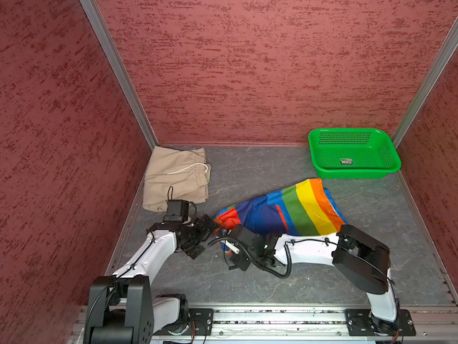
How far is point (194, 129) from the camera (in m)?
1.202
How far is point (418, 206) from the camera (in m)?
1.077
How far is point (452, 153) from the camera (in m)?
0.886
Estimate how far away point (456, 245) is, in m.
0.868
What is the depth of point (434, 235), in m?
0.983
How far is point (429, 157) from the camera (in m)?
1.013
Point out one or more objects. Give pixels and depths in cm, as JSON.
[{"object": "green plastic basket", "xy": [367, 154], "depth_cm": 121.2}]
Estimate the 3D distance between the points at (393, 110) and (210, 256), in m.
0.997
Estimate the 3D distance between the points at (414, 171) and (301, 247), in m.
0.808
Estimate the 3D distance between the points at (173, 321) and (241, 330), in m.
0.225
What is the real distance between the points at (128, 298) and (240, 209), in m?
0.511
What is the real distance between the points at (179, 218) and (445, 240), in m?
0.949
